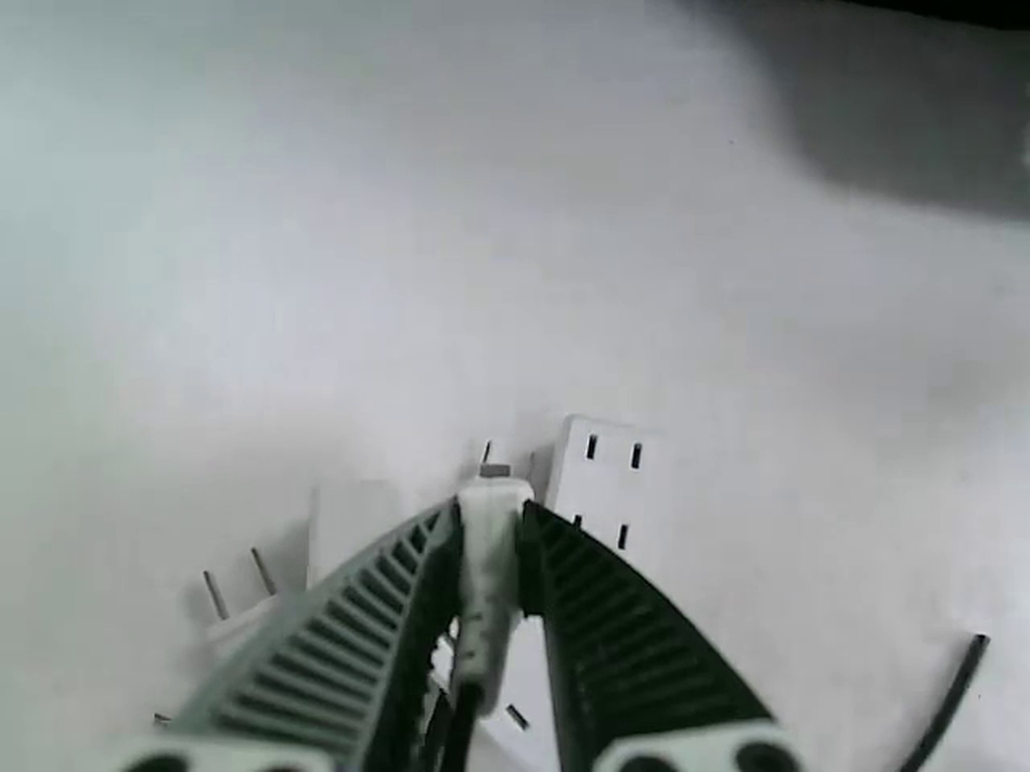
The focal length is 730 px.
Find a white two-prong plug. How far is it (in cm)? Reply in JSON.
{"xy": [490, 504], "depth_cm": 13.1}
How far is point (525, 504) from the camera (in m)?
0.133
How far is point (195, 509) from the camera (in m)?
0.192
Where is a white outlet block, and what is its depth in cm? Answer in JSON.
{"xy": [607, 480], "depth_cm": 18.4}
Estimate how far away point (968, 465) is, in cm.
20.8
